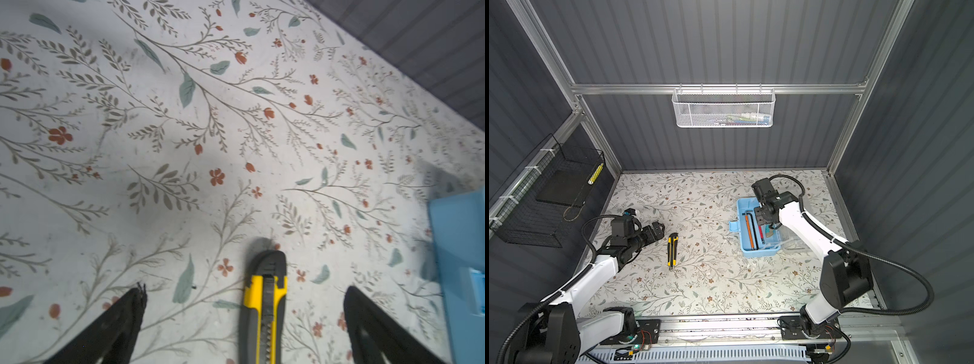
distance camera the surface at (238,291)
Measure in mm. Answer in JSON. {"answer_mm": 185}
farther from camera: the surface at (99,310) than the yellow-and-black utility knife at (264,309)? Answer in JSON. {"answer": false}
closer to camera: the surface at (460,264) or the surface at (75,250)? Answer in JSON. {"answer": "surface at (75,250)"}
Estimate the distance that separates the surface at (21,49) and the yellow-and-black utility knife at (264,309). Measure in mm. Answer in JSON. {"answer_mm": 280}
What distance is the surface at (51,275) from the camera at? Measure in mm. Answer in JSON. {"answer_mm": 139}
